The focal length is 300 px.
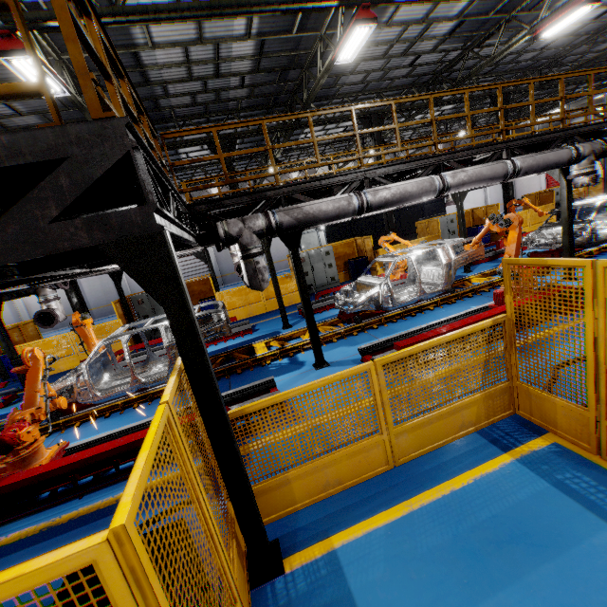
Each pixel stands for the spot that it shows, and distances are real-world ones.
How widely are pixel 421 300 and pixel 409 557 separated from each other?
7.40m

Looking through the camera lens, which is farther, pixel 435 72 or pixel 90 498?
pixel 435 72

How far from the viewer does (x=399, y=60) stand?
1290cm

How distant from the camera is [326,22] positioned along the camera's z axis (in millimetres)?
9148

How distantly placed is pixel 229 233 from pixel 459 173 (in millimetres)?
5335

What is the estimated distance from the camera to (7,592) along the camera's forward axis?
40.2 inches

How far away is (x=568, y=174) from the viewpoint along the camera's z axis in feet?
27.3

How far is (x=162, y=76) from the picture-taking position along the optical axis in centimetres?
1014

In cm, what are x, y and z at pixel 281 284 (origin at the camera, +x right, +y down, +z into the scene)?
(-106, -92, 1438)

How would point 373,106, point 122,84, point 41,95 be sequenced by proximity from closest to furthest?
point 41,95 < point 122,84 < point 373,106

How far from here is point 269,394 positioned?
5.75m

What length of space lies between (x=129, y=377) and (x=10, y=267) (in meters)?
5.89

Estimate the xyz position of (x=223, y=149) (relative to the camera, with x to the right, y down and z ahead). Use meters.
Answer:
(-3.61, -6.93, 13.66)

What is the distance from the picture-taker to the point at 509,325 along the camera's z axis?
4.01 meters

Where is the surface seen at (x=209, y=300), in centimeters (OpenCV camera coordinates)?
(-442, -16, 1420)

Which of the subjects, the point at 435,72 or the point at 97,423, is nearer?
the point at 97,423

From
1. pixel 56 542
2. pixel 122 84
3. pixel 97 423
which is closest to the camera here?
pixel 122 84

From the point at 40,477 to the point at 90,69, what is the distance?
1074 cm

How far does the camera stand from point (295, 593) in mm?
2797

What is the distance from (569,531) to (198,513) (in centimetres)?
328

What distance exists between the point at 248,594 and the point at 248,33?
1239 cm

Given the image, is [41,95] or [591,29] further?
[591,29]

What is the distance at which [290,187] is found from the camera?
6453mm
